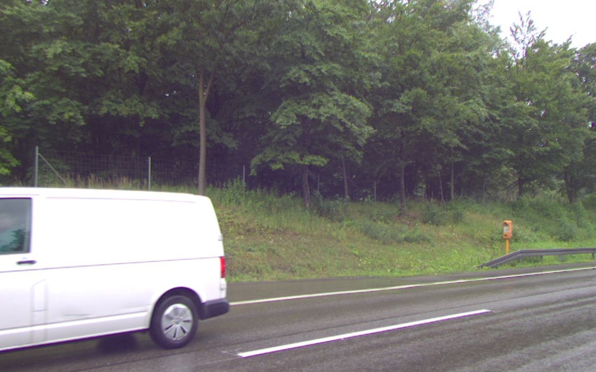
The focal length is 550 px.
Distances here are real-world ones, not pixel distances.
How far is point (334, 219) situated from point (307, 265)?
22.5ft

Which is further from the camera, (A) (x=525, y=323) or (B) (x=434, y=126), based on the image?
(B) (x=434, y=126)

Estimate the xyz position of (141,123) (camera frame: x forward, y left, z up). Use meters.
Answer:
(23.86, 6.88, 2.62)

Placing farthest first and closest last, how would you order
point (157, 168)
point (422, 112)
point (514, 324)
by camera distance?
point (422, 112)
point (157, 168)
point (514, 324)

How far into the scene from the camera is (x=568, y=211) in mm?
41196

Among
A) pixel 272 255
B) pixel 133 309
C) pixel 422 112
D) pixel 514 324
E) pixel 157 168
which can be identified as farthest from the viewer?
pixel 422 112

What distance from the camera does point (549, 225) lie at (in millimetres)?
34352

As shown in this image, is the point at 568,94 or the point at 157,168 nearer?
the point at 157,168

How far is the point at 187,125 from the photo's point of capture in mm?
22688

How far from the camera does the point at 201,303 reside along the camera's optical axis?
696 centimetres

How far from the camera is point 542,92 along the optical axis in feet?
123

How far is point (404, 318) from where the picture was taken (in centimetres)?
906

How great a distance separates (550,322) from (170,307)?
19.6 feet

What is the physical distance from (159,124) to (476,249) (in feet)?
51.4

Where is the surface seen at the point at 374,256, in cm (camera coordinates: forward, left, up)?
(2055, -281, -256)

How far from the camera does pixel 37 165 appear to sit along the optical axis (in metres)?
20.2

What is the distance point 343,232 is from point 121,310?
1606 centimetres

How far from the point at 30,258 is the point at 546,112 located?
1606 inches

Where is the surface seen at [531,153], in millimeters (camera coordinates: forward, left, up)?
(38009, -15537, 2035)

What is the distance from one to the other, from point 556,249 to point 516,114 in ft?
38.4

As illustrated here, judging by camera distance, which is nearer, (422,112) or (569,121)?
(422,112)

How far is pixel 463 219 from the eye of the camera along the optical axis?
102ft

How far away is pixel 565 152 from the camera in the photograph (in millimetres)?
38359
